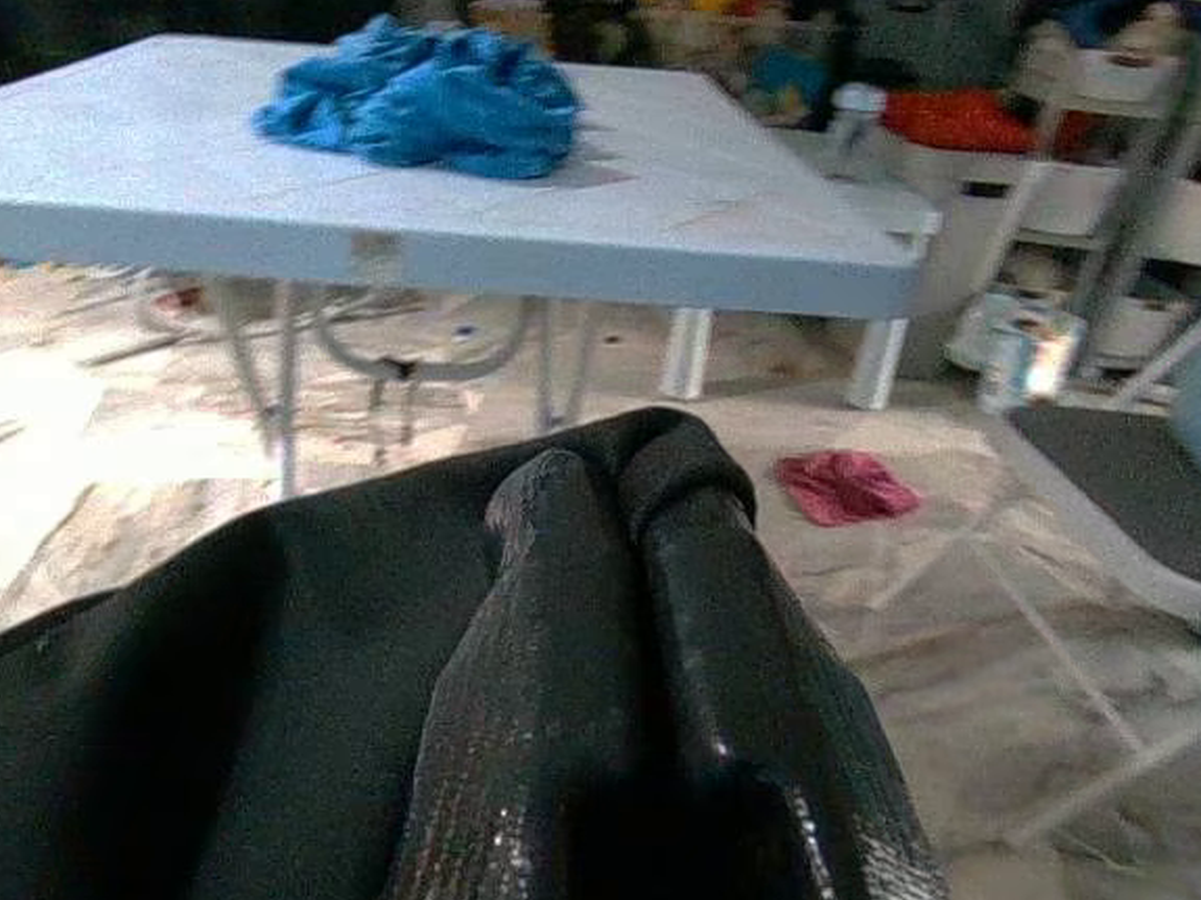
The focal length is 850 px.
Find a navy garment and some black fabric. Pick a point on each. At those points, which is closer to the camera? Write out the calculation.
Navy garment: pixel (464, 101), depth ≈ 63.1 cm
Black fabric: pixel (1105, 468), depth ≈ 97.4 cm
Depths: 63.1 < 97.4
Answer: navy garment
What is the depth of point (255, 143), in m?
0.677
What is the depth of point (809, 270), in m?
0.578
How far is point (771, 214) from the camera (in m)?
0.654
